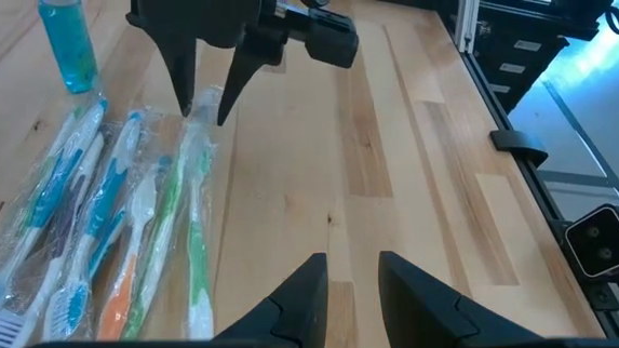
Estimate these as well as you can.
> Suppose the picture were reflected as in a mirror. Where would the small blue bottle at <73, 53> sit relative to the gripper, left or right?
right
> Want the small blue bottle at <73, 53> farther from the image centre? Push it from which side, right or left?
right
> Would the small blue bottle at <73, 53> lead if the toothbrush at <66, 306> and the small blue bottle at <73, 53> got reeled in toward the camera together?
no
